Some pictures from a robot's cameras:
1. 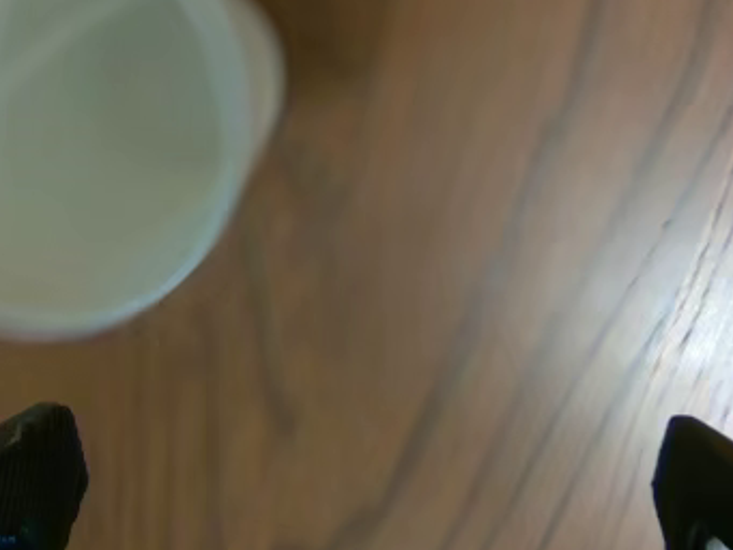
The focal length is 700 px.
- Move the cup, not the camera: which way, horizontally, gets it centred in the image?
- right
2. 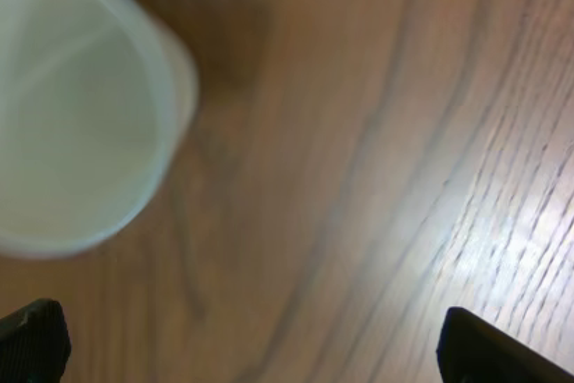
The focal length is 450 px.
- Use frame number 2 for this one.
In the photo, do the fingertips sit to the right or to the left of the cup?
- right
